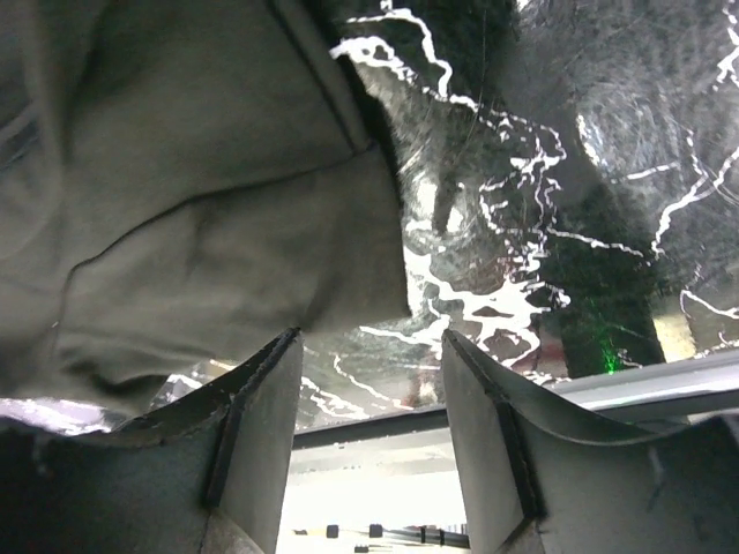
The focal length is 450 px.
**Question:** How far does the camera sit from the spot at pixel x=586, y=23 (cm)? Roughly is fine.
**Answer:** 9

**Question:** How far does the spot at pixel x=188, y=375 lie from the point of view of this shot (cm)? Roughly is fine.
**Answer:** 25

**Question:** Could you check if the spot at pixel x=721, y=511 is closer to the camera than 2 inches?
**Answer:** Yes.

